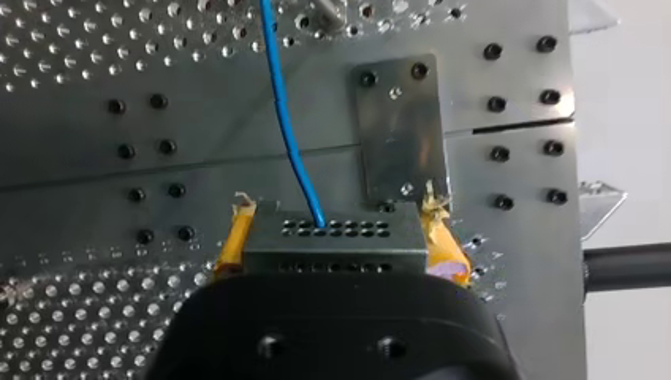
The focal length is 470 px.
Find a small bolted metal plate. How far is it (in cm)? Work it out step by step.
Position in the image: (399, 130)
Edges: (357, 135), (440, 125)
Span in pixels = sqrt((440 - 357)^2 + (135 - 125)^2) = 84 px
Real span: about 5.2 cm
Depth = focal length * real span / span in pixels = 470 * 5.2 / 84 = 29.1 cm
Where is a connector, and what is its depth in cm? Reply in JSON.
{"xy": [333, 233], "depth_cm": 11.8}
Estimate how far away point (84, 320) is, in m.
0.360
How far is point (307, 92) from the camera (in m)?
0.303
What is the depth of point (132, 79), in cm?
31.8
